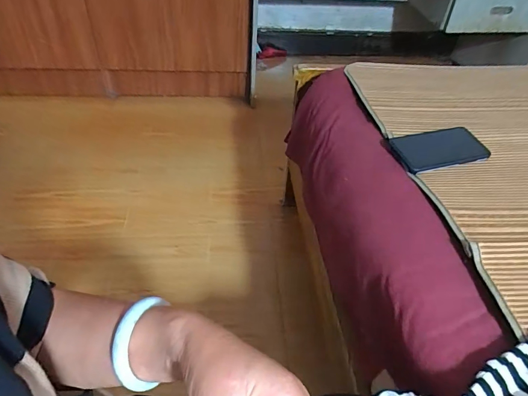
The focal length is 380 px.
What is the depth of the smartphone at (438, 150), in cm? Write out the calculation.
Edge pixels: (395, 157), (479, 140)
Real span across the line of sight ~ 13.7 cm
Span in pixels = sqrt((479 - 395)**2 + (157 - 140)**2) = 86 px
Distance = focal length * real span / span in pixels = 380 * 13.7 / 86 = 60.5 cm
